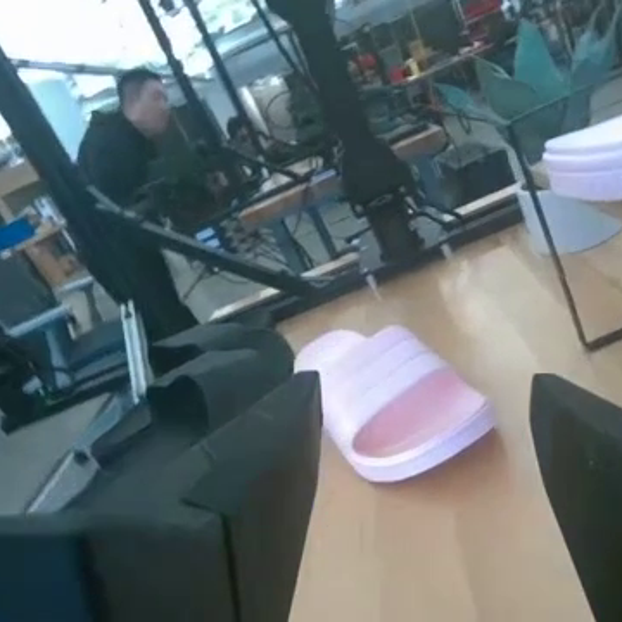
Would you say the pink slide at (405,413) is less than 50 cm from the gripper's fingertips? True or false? True
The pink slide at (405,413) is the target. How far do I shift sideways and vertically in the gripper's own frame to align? 0.5 cm to the right / 15.2 cm down
